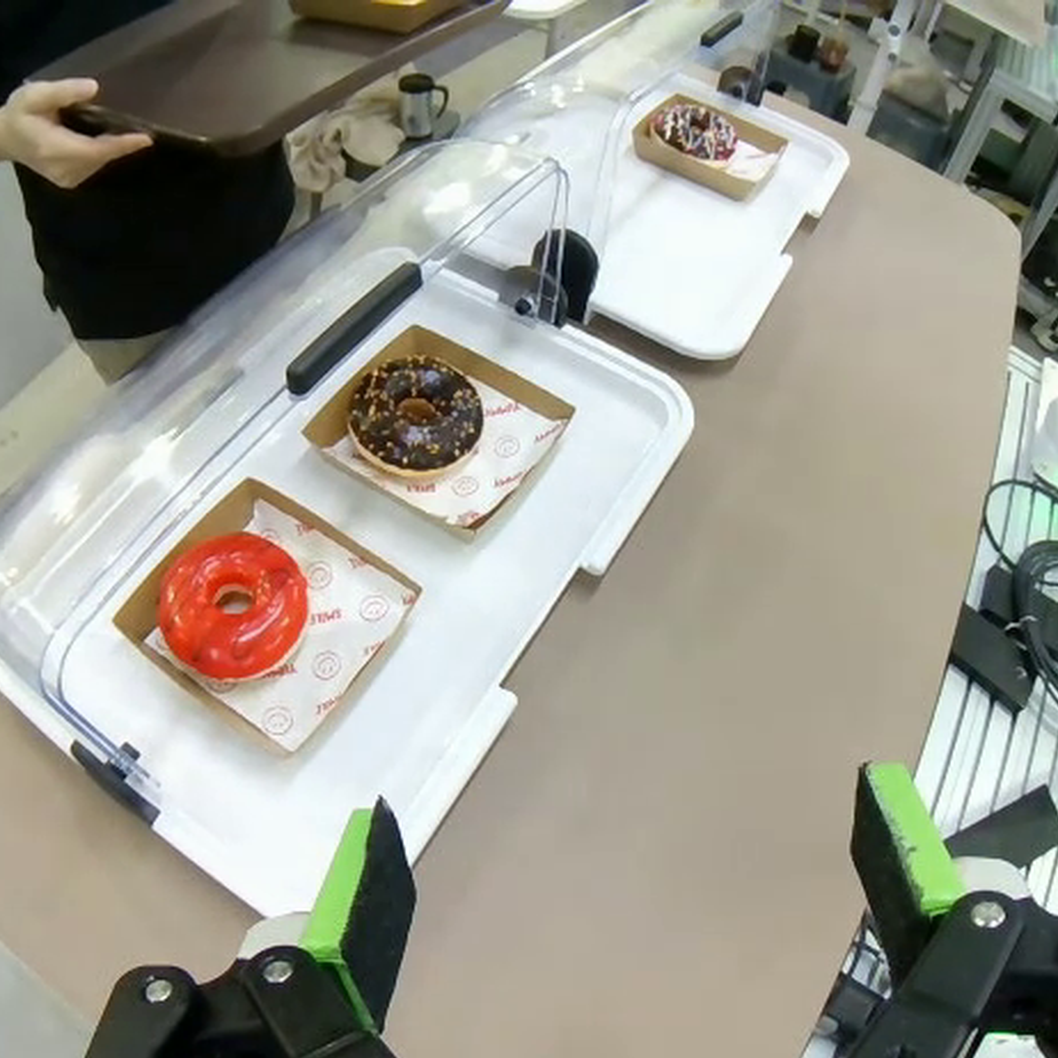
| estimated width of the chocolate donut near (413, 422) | 9.1 cm |
